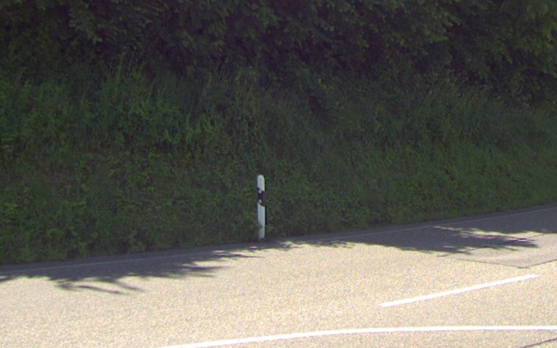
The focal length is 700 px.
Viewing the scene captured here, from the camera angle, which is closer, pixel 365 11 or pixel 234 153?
pixel 234 153

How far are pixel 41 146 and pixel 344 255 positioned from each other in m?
5.37

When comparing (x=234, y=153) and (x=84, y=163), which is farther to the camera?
(x=234, y=153)

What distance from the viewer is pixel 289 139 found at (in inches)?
580

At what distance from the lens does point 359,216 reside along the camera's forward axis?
13.8 metres

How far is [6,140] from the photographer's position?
36.2ft

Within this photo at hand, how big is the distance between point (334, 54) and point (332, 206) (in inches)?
265

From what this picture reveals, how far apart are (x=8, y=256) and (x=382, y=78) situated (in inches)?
452

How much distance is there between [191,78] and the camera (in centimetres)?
1439

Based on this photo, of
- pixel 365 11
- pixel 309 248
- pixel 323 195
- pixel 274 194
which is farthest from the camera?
pixel 365 11

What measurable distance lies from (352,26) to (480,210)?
526 cm

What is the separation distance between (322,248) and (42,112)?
5.13 meters

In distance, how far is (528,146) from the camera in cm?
2298

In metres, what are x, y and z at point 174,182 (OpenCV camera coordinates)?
(-1.85, 0.14, 12.41)

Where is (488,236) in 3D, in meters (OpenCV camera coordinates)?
(3.46, 0.98, 11.67)

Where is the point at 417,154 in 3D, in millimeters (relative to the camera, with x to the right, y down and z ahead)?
(3445, -463, 17481)

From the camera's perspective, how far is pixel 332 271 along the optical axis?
8.53 meters

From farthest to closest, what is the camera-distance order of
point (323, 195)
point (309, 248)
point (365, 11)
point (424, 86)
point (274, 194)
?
point (424, 86), point (365, 11), point (323, 195), point (274, 194), point (309, 248)

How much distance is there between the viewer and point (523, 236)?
464 inches

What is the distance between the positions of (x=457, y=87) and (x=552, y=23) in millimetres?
5482

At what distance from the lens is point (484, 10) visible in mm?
22327

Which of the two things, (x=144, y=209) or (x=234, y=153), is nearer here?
(x=144, y=209)

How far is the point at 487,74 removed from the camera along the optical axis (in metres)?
24.3
